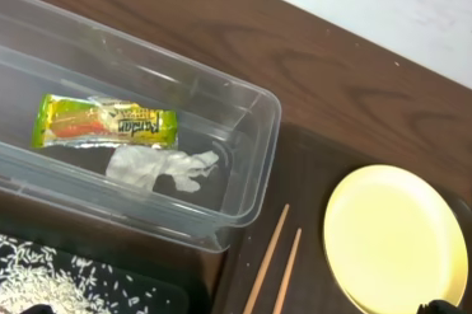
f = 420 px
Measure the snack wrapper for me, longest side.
5.2 inches
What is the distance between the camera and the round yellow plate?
18.9 inches
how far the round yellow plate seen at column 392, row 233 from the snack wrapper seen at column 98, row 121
13.7 inches
